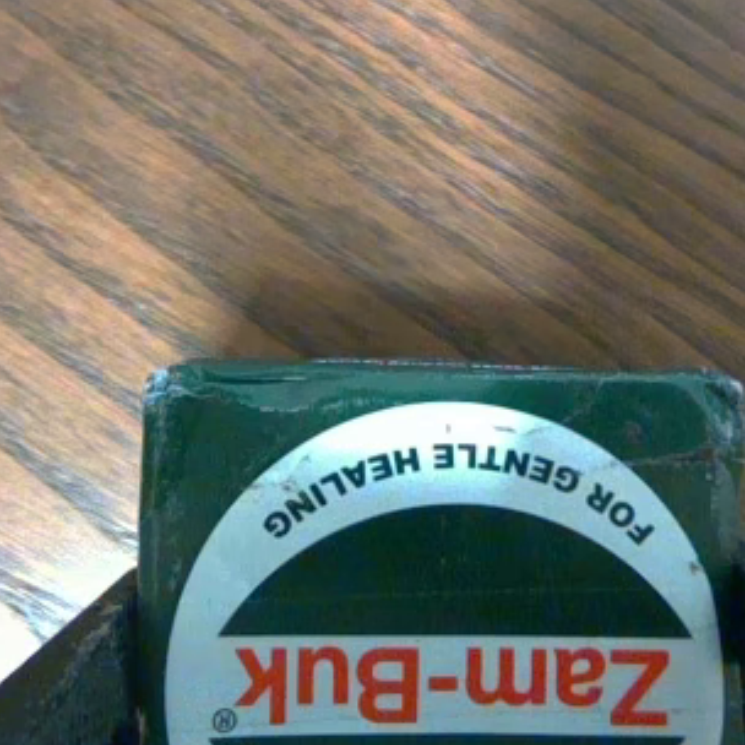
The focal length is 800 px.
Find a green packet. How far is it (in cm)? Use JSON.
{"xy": [442, 530], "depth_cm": 7.5}
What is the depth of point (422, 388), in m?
0.077
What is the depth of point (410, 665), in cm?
7.4
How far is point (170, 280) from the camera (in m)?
0.107
